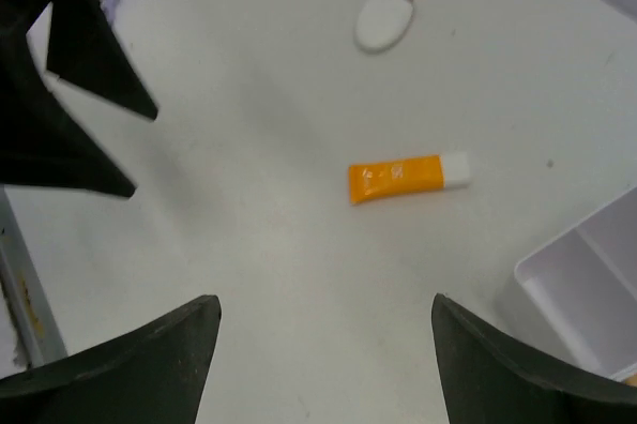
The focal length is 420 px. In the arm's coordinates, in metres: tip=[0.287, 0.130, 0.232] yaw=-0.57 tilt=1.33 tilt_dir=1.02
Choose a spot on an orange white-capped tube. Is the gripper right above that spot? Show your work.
Orange white-capped tube: at (445, 171)
Spot straight below the gripper: (355, 392)
Error right in the picture ≈ 0.088 m
Error up in the picture ≈ 0.200 m
Picture right, in the arm's axes = (cos(yaw), sin(yaw)) = (cos(-0.57), sin(-0.57)) = (0.842, -0.540)
Picture up, in the arm's axes = (-sin(yaw), cos(yaw)) = (0.540, 0.842)
Move = error right × picture right + error up × picture up = 0.088 × (0.842, -0.540) + 0.200 × (0.540, 0.842) = (0.182, 0.121) m
Goal = tip + move = (0.287, 0.130) + (0.182, 0.121) = (0.469, 0.251) m
Length of the move = √(0.182² + 0.121²) = 0.219 m
Lined up (within 0.02 m)? 0.219 ≥ 0.02, so no
